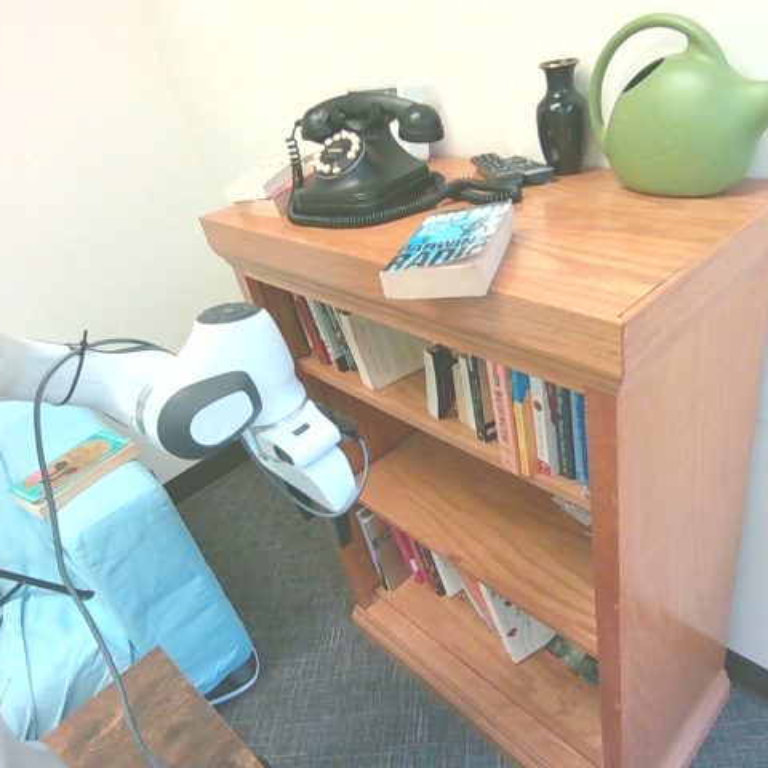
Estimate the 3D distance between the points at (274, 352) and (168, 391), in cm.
11.5
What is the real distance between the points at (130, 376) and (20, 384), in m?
0.101
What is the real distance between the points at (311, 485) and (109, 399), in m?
0.238
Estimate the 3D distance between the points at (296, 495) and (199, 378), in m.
0.281
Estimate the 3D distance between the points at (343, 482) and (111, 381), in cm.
27.3
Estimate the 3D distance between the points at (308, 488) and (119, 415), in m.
0.224
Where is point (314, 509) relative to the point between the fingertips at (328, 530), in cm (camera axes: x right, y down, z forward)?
-2.6, -2.4, 2.4
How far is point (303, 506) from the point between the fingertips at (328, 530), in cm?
5.0
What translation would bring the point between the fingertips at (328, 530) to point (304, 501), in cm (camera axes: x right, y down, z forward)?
-3.5, -3.8, 0.8
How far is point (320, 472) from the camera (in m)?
0.720
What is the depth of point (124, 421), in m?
0.687
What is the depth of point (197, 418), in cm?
63.0
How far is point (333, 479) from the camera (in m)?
0.729
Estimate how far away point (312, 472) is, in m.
0.716
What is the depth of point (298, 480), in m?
0.782
